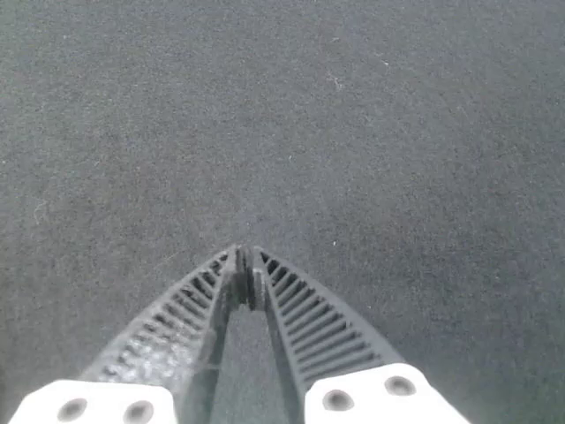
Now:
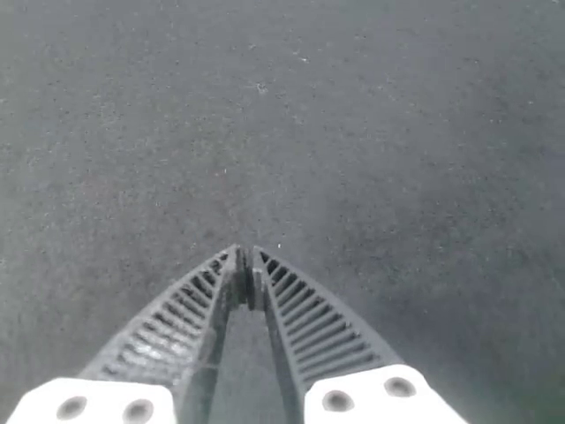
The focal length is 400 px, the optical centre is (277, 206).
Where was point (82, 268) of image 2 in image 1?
[127, 224]
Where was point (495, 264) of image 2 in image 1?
[547, 307]
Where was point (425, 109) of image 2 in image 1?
[502, 141]
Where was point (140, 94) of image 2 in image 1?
[214, 61]
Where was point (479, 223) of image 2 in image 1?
[538, 264]
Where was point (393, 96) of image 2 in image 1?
[472, 121]
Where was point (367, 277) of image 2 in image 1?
[419, 294]
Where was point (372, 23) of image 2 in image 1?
[462, 44]
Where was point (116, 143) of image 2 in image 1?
[180, 106]
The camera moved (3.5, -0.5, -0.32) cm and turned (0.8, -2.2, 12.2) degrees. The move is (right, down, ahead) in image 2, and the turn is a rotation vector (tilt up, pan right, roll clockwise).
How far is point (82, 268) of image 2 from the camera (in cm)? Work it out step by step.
Match in image 1: (127, 224)
Lens distortion: small
Without the rotation = (127, 224) rotated by (-0.8, 2.2, -12.2) degrees = (152, 259)
Disparity in x = 152 − 82 = 70 px
Pixels from centre = 152 − 277 = -125 px
Depth = (focal length × move right − pixels from centre × move ahead) ÷ disparity = (400 × 3.5 − (-125) × (-0.32)) ÷ 70 = (1400 − 40) ÷ 70 = 1360 ÷ 70 = 19.4 cm
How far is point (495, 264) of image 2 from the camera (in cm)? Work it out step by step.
Match in image 1: (547, 307)
Lens distortion: small
Without the rotation = (547, 307) rotated by (-0.8, 2.2, -12.2) degrees = (587, 253)
Disparity in x = 587 − 495 = 92 px
Pixels from centre = 587 − 277 = 310 px
Depth = (focal length × move right − pixels from centre × move ahead) ÷ disparity = (400 × 3.5 − 310 × (-0.32)) ÷ 92 = (1400 − (-99.2)) ÷ 92 = 1499.2 ÷ 92 = 16.3 cm
